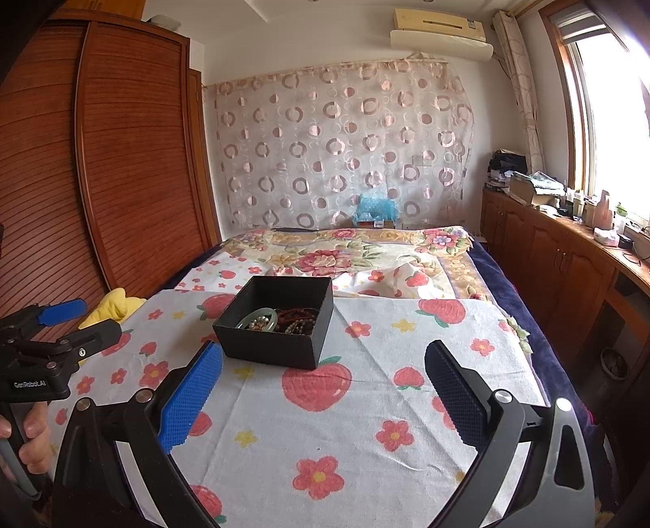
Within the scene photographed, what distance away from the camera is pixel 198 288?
0.91 metres

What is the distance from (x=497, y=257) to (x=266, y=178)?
207.2 centimetres

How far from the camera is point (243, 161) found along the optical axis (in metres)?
2.03

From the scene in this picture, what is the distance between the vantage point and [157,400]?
61mm

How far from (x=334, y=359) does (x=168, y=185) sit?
3.971ft

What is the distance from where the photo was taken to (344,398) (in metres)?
0.24

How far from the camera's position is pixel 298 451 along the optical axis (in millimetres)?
191

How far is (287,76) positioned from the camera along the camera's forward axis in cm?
162.4

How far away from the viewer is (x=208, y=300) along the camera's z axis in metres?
0.44

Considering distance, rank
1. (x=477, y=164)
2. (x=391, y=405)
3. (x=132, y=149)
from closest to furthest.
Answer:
(x=391, y=405) → (x=132, y=149) → (x=477, y=164)

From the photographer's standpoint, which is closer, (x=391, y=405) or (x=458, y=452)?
(x=458, y=452)

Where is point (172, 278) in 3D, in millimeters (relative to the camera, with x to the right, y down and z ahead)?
(-723, 24, 1041)

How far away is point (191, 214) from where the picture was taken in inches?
48.72

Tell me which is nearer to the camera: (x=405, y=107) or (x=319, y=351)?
(x=319, y=351)

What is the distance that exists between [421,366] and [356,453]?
130 mm

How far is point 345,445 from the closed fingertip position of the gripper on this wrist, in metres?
0.14

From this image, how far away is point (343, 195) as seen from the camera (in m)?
2.07

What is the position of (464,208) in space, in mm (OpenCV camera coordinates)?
(1231, -571, 1895)

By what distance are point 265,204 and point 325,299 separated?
2.07m

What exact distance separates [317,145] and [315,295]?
6.166 ft

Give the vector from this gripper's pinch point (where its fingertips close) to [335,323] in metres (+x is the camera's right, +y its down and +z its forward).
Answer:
(0.016, 0.035, 0.228)

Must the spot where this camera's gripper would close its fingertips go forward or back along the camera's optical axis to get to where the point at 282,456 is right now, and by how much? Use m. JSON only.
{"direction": "forward", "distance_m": 0.056}

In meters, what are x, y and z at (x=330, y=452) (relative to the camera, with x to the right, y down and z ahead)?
(0.006, 0.164, 0.187)

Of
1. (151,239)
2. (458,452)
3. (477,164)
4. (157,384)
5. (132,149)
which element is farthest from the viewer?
(477,164)

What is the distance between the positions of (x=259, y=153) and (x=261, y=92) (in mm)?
582

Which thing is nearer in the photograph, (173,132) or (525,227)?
(173,132)

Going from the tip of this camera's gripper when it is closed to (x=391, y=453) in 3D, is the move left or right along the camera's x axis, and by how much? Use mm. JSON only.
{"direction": "right", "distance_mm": 60}
